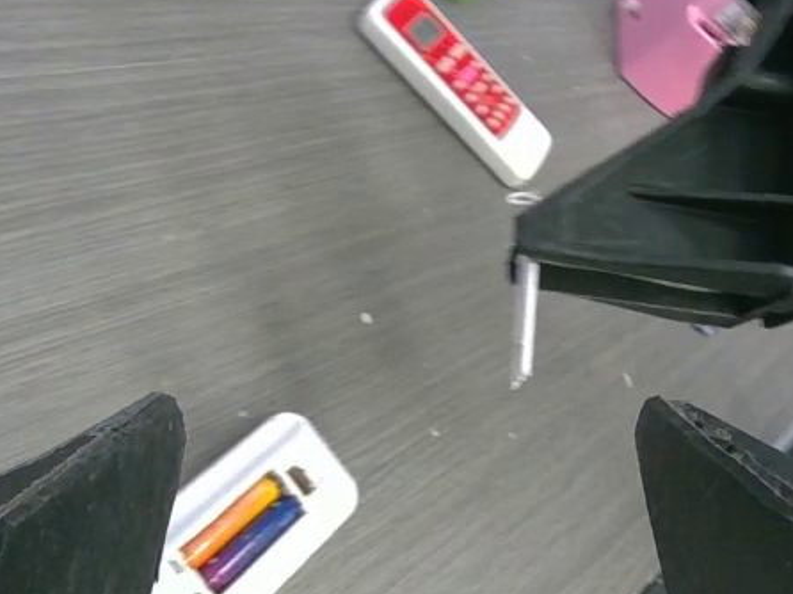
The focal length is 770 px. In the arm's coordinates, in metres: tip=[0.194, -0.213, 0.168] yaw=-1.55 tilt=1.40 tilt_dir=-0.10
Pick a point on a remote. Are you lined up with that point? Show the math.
Remote: at (408, 31)
Going straight down, the gripper lands at: (148, 550)
Error right in the picture ~ 0.089 m
Error up in the picture ~ 0.295 m
Picture right, in the arm's axes = (cos(yaw), sin(yaw)) = (cos(-1.55), sin(-1.55)) = (0.021, -1.000)
Picture up, in the arm's axes = (-sin(yaw), cos(yaw)) = (1.000, 0.021)
Move = error right * picture right + error up * picture up = 0.089 * (0.021, -1.000) + 0.295 * (1.000, 0.021) = (0.297, -0.083) m
New position = tip + move = (0.194, -0.213) + (0.297, -0.083) = (0.491, -0.296) m
Distance to move = sqrt(0.297**2 + (-0.083)**2) = 0.308 m
Lined up (within 0.02 m)? 0.308 >= 0.02, so no
